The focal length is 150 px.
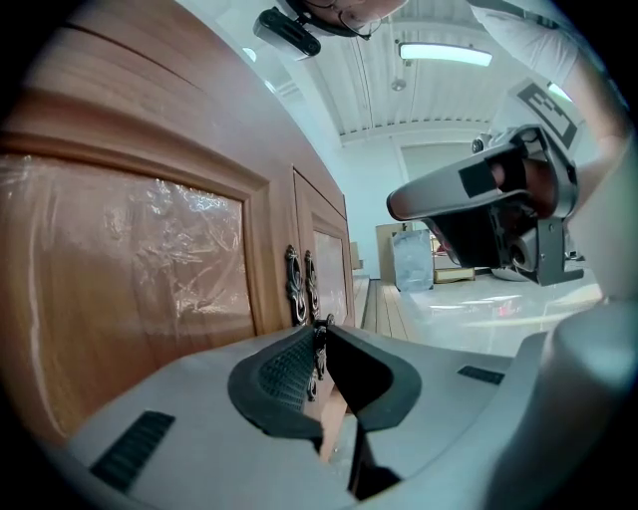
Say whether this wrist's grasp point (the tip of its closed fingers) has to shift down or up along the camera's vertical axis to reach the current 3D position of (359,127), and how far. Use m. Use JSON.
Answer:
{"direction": "up", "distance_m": 2.614}

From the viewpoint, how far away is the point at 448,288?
1734 mm

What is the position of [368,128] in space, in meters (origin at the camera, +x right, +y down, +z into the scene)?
(1.004, -2.557, 2.524)

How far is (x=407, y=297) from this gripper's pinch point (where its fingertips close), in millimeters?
2045

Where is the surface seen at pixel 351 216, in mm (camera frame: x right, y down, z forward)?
(612, -694, 2837)

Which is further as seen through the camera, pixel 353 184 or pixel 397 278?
pixel 353 184

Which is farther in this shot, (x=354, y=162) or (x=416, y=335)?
(x=354, y=162)

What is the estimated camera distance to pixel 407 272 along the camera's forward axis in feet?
6.589

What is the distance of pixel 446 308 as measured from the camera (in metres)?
1.187

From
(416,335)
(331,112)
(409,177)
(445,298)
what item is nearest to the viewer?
(416,335)

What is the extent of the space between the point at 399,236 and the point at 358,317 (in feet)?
4.806

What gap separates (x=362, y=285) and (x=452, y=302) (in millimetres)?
1086

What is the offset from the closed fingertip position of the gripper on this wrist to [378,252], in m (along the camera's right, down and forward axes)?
(1.065, -0.053, 2.547)

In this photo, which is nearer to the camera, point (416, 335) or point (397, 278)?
point (416, 335)

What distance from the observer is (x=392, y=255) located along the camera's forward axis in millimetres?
2546

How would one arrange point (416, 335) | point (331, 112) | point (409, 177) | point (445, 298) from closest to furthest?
point (416, 335) < point (445, 298) < point (331, 112) < point (409, 177)

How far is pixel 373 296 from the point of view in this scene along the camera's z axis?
68.10 inches

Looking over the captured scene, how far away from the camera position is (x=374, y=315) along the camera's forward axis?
47.21 inches

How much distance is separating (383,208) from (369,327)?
2297 mm

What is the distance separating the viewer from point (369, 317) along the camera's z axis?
1164mm

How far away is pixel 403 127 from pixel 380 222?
2.073 meters

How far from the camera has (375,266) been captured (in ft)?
8.908

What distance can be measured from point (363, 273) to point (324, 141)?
2.994 meters

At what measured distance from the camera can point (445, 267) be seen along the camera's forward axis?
2.225 metres

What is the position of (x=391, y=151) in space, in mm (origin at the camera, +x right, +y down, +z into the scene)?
(1436, -2024, 2534)

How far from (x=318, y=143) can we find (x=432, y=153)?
97.52 inches
